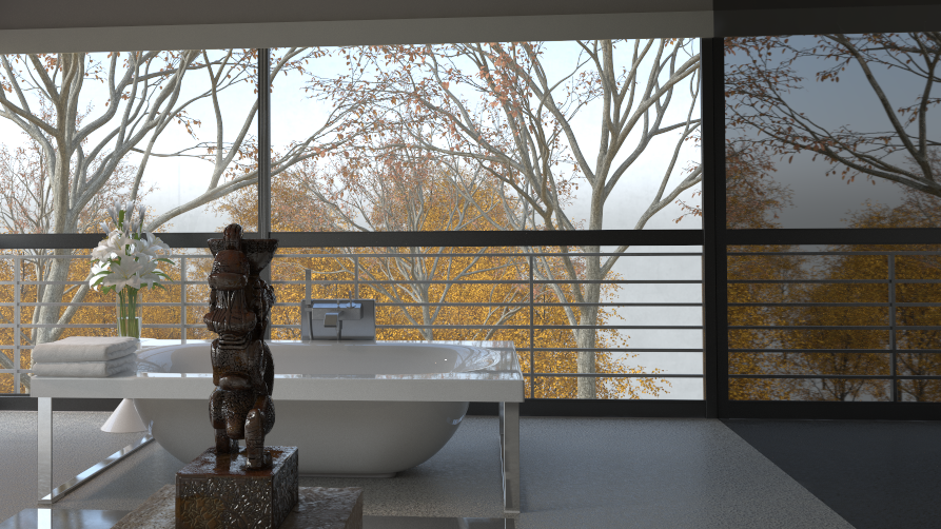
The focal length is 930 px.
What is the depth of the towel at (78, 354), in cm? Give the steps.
Edges: (31, 357), (135, 357)
Actual size ~ 42.8 cm
Size in the image = 135 - 31 = 104 px
Distance = focal length * actual size / size in the image = 930 * 42.8 / 104 = 382.7 cm
